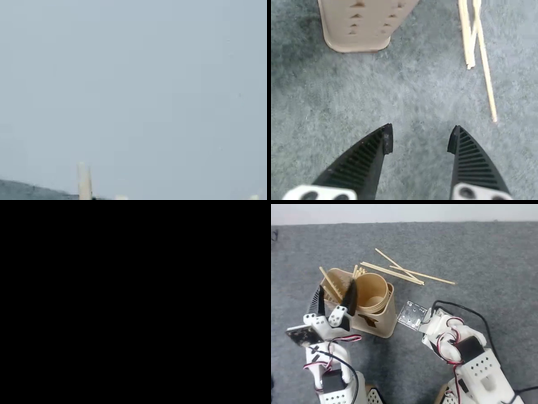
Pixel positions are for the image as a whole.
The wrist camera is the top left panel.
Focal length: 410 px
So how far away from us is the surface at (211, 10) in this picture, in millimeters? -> about 488 mm
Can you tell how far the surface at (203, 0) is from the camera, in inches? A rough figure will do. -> about 19 in
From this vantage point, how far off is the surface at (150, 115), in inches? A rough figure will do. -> about 21 in
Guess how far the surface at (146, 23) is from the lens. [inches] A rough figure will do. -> about 20 in
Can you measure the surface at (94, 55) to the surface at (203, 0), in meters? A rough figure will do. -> about 0.15 m
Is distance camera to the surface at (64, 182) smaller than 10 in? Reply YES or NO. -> NO
